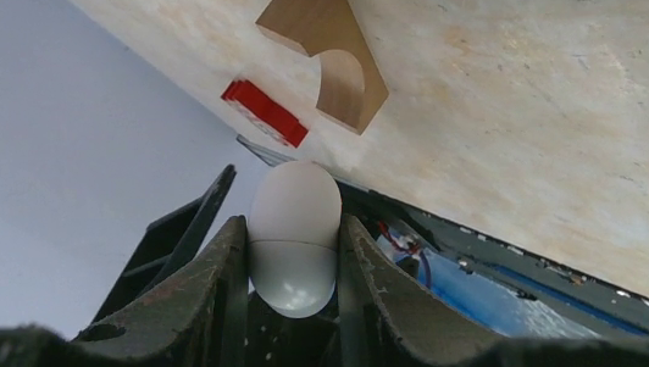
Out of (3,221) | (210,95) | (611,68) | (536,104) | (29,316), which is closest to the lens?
(611,68)

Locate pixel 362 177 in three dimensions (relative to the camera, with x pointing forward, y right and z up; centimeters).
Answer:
(47.8, 3.4, 0.6)

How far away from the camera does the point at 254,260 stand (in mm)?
132

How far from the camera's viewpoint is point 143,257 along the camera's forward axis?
0.222 metres

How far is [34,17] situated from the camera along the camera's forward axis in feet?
2.091

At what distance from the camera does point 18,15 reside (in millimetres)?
629

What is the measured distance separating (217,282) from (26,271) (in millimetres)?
726

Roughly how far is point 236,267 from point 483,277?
1.483 ft

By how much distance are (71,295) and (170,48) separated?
1.424 ft

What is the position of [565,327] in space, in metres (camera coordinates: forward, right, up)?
(0.473, 0.210, -0.125)

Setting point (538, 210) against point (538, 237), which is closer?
point (538, 210)

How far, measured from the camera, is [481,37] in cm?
15.6

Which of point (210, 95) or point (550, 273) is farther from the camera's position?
point (210, 95)

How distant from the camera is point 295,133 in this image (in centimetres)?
43.3

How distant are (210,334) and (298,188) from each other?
68 millimetres

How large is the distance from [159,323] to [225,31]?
10.90 inches

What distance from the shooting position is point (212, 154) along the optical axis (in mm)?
803

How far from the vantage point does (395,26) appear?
18.3 centimetres

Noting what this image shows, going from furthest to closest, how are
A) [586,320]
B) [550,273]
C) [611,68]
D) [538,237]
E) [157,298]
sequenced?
[586,320] > [550,273] > [538,237] > [611,68] > [157,298]

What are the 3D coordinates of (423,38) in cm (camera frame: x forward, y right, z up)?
(17.8, 3.4, 5.0)

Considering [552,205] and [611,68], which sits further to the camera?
[552,205]

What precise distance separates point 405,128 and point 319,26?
0.110 m

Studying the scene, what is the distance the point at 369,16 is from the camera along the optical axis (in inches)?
7.40
